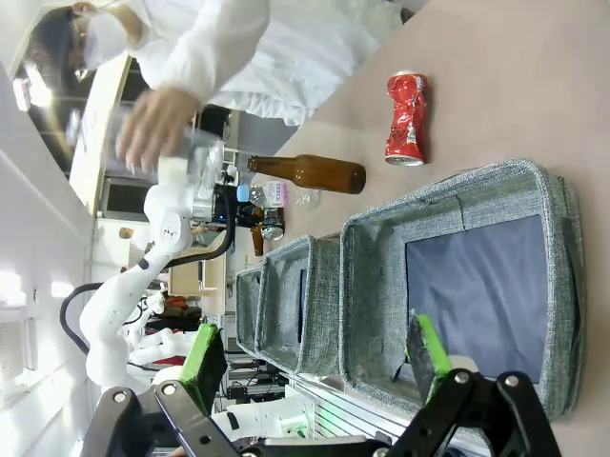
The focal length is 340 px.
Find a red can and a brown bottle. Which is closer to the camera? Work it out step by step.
Red can: pixel (407, 86), depth ≈ 41.2 cm
Brown bottle: pixel (312, 171), depth ≈ 51.9 cm
Compare the depths: 41.2 < 51.9
Closer: red can
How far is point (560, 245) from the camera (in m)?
0.20
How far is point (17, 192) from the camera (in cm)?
215.1
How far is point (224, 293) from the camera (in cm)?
231.6
